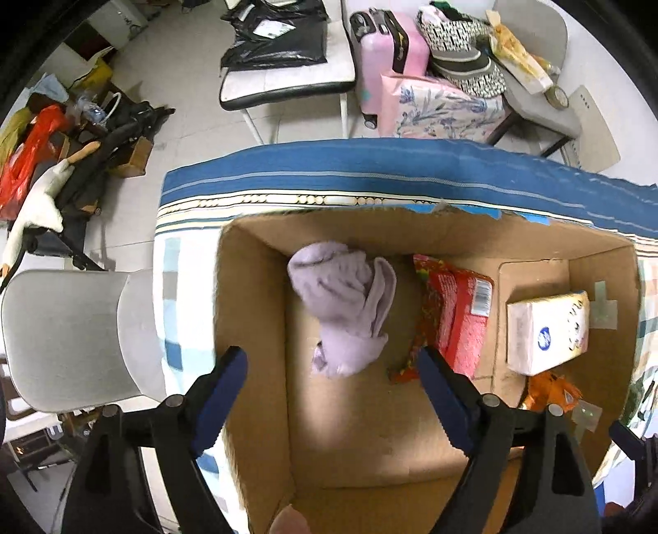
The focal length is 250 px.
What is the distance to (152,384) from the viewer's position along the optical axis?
548 mm

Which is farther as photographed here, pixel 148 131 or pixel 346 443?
pixel 148 131

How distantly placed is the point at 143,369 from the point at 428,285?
0.765 m

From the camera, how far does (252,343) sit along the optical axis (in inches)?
5.65

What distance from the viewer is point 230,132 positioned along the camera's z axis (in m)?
1.015

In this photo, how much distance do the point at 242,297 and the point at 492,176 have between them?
25.7 cm

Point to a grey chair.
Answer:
(70, 337)

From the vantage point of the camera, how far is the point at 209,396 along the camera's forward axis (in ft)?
0.238

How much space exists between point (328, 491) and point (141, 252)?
1.335 metres

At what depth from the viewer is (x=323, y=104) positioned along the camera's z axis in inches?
38.51

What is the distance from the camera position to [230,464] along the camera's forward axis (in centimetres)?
10.4

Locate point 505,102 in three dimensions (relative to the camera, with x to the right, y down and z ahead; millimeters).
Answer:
(603, -617, 551)

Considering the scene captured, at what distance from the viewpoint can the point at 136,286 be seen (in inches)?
21.82

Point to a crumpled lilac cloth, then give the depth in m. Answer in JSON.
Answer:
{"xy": [348, 308], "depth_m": 0.142}

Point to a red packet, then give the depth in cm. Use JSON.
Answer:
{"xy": [461, 316], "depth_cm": 17.3}

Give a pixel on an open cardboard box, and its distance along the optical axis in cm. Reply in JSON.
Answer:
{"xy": [251, 321], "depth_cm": 14.3}

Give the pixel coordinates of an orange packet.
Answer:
(551, 390)

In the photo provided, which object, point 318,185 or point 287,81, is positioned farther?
point 287,81

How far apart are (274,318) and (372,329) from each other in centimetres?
7.2

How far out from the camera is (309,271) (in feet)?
0.452

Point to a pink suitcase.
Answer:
(387, 54)

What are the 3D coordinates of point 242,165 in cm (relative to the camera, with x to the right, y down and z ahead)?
(-9.1, -11.6, 22.7)

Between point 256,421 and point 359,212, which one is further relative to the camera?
point 256,421
